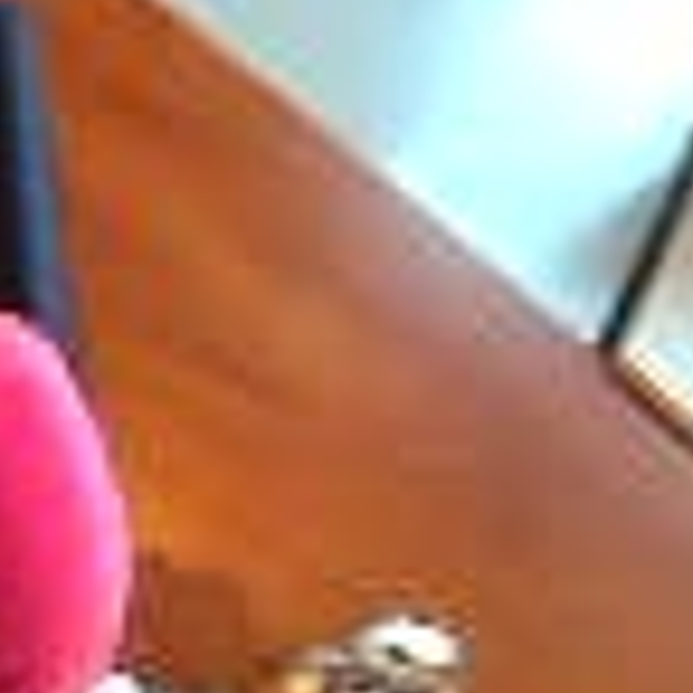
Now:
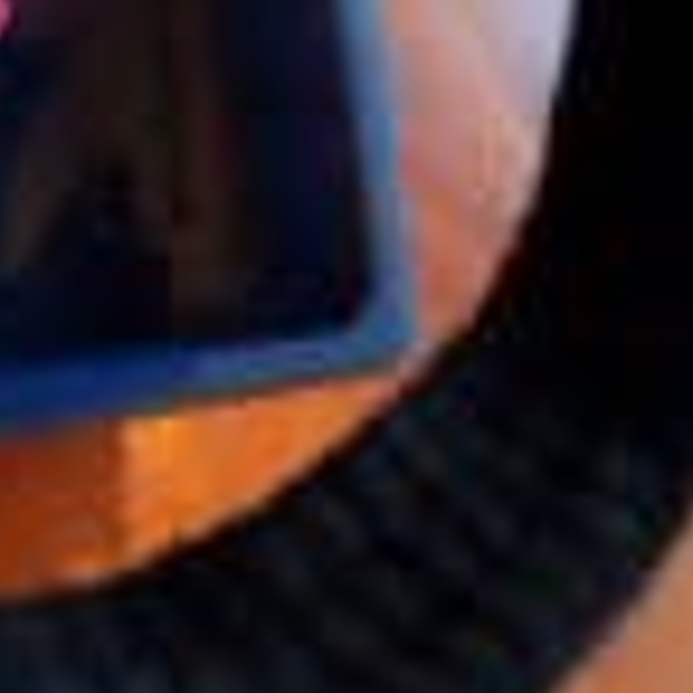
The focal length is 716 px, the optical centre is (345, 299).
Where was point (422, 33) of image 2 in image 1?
[181, 252]
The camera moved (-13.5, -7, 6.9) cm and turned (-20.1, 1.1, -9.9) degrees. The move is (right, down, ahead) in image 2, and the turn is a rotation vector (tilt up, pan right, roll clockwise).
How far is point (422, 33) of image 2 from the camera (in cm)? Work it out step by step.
In image 1: (181, 252)
Lens distortion: too large to triangulate
Depth ~ 35.0 cm
